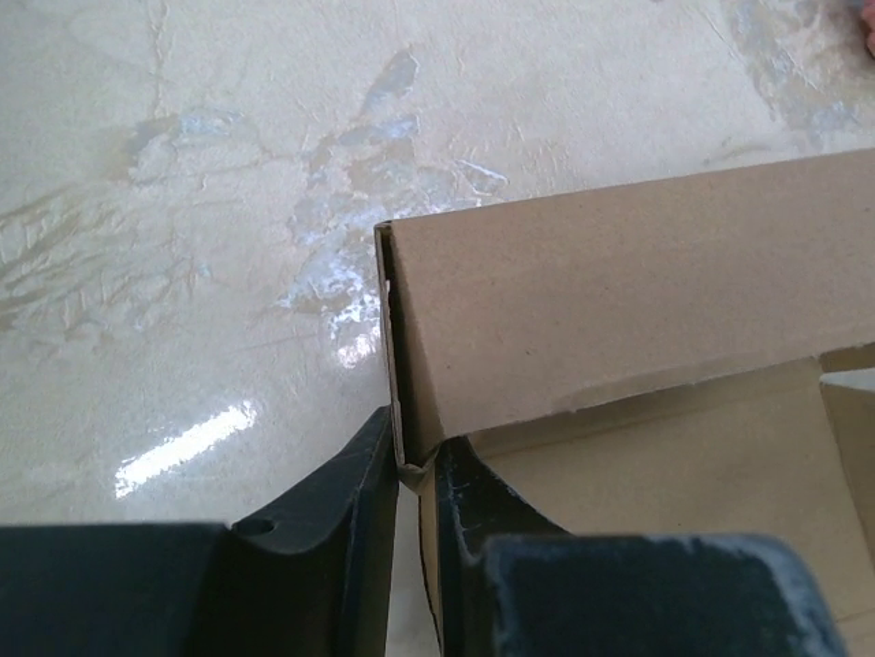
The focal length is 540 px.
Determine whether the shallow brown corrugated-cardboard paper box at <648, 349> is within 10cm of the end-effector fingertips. Yep
